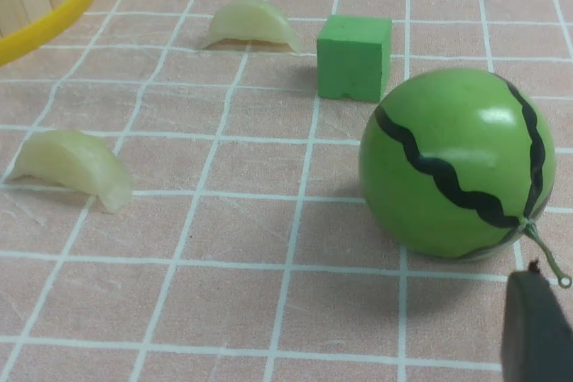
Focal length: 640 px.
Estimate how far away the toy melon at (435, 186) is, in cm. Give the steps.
Physical size ≈ 7.3 cm
Endpoints: (363, 196), (555, 171)
Size in the image = √((555 - 363)² + (196 - 171)²) = 194 px
Depth = focal length × physical size / size in the image = 640 × 7.3 / 194 = 24.1 cm
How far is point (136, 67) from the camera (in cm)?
38.4
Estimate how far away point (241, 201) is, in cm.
30.1
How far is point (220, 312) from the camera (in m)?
0.257
